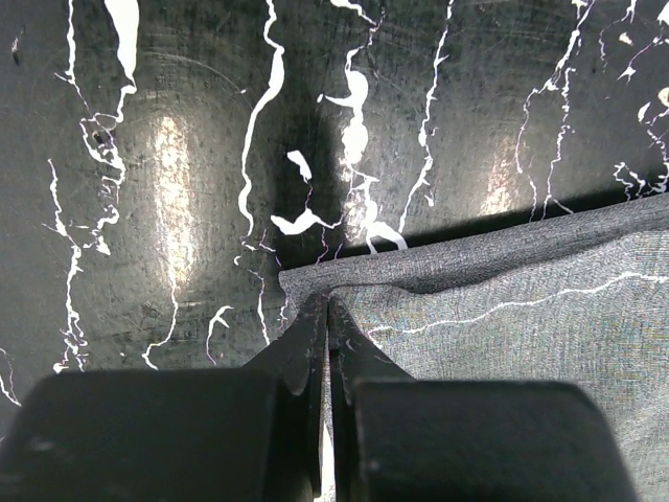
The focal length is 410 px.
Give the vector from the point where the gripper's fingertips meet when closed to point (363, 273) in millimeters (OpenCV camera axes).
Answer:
(12, -12, 2)

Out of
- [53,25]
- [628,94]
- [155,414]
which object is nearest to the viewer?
[155,414]

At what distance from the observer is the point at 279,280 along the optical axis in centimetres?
15.0

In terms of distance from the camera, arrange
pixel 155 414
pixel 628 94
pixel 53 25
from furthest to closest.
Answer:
pixel 628 94 → pixel 53 25 → pixel 155 414

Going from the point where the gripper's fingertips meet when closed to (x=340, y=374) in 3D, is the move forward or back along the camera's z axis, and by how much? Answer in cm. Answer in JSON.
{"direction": "back", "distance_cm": 7.0}

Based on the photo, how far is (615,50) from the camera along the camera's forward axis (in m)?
0.133

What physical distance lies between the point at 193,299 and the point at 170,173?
0.154ft

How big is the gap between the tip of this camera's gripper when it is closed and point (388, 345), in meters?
0.032

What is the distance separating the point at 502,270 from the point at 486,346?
0.035m

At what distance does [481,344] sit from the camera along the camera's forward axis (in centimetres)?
16.9

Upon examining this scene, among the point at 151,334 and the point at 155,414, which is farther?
the point at 151,334

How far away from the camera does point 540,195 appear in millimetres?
151

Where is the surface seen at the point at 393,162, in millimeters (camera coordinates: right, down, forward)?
(20, -31, 139)

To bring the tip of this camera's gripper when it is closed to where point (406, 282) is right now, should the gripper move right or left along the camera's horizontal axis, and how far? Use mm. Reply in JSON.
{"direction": "right", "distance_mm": 28}

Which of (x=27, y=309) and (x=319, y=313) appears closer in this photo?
(x=319, y=313)

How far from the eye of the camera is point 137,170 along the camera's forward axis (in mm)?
130

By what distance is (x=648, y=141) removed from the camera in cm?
14.8

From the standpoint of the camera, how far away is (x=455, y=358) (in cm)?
17.0

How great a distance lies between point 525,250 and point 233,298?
112 millimetres

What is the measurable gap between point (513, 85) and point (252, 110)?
8.6cm

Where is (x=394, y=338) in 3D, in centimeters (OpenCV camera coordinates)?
(2.3, 3.3, 16.2)

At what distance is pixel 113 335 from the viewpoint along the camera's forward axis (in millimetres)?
152

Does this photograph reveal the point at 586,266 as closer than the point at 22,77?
No

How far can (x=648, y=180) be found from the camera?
0.154 m

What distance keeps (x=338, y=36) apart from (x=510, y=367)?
14.8cm

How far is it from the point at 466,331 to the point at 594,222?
0.063 meters

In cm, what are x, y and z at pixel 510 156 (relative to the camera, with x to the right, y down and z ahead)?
(6.2, -3.5, 14.3)
